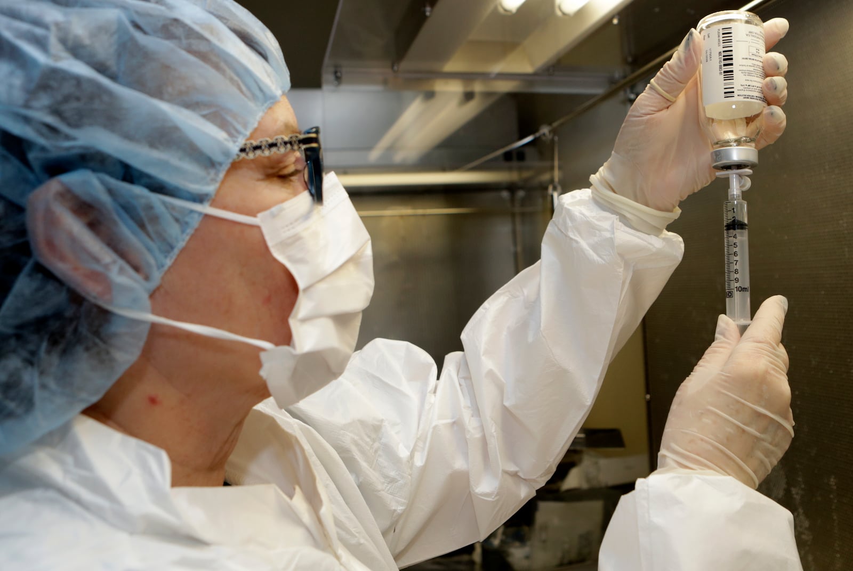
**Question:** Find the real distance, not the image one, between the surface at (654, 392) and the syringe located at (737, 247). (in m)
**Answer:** 0.262m

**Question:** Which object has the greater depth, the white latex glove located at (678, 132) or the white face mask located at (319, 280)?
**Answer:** The white latex glove

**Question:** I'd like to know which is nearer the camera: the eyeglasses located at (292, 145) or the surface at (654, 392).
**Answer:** The eyeglasses located at (292, 145)

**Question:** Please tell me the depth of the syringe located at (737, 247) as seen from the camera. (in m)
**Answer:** 0.555m

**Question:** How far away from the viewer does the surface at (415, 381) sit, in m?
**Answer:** 0.690m

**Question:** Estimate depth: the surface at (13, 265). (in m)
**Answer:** 0.454m

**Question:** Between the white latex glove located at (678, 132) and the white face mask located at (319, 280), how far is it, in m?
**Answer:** 0.277m

